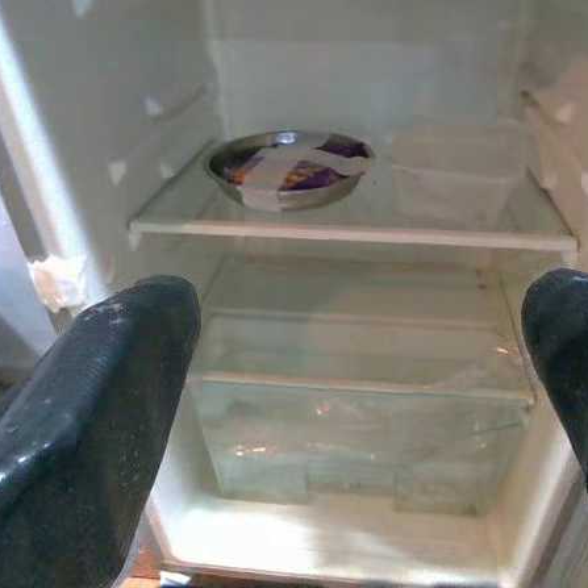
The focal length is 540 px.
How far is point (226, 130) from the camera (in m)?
0.67
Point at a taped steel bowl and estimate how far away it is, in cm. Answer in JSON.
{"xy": [288, 166], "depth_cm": 49.3}
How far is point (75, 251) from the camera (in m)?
0.41
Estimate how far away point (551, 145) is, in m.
0.49
